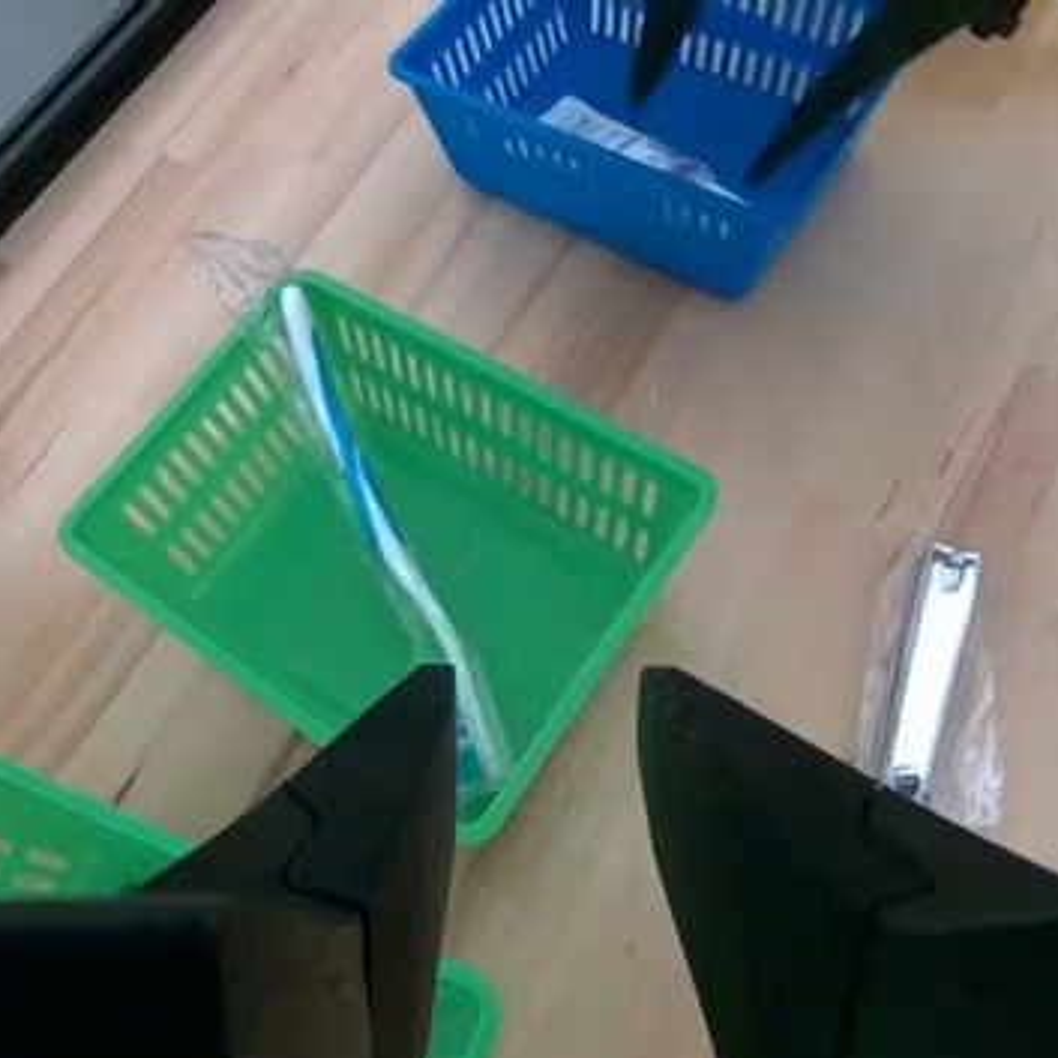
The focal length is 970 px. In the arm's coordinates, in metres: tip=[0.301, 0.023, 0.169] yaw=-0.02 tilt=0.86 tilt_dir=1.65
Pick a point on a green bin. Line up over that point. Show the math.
Green bin: at (621, 466)
Where the gripper would land: (580, 933)
Error right in the picture: about 0.019 m
Error up in the picture: about 0.112 m
Picture right, in the arm's axes = (cos(yaw), sin(yaw)) = (cos(-0.02), sin(-0.02)) = (1.000, -0.020)
Picture up, in the arm's axes = (-sin(yaw), cos(yaw)) = (0.020, 1.000)
Move = error right * picture right + error up * picture up = 0.019 * (1.000, -0.020) + 0.112 * (0.020, 1.000) = (0.021, 0.112) m
Target = tip + move = (0.301, 0.023) + (0.021, 0.112) = (0.322, 0.135) m
Length of the move = sqrt(0.021^2 + 0.112^2) = 0.114 m
Already lined up (within 0.02 m)? 0.114 >= 0.02, so no
